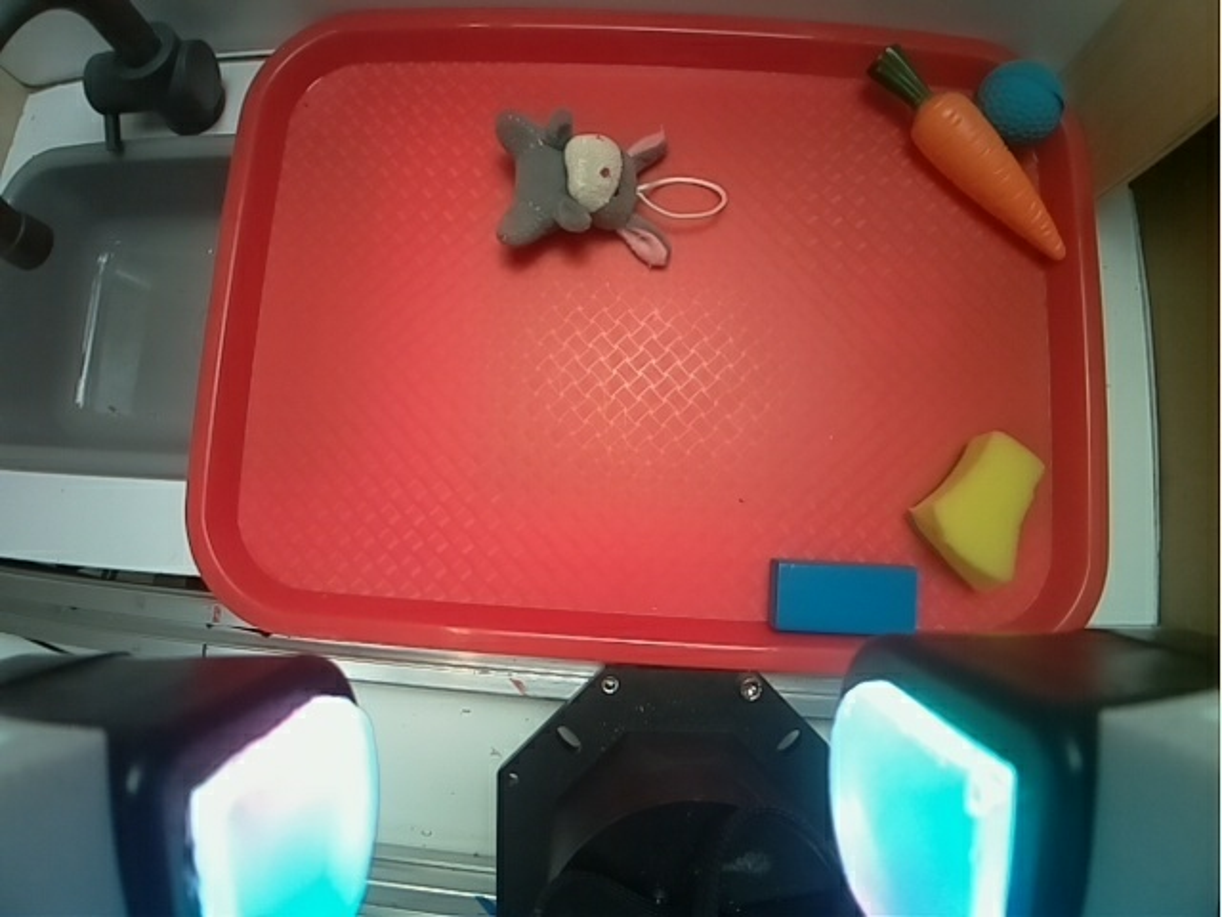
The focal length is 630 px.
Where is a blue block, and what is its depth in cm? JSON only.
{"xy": [841, 595], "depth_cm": 28.6}
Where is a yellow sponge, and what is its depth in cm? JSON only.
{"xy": [982, 509], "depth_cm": 27.4}
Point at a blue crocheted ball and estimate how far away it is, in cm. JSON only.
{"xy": [1024, 100], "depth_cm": 28.1}
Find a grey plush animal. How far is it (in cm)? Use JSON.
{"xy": [568, 180], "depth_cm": 28.9}
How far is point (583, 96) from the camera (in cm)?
32.5
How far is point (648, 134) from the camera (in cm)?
32.1
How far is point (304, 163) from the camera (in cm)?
32.9
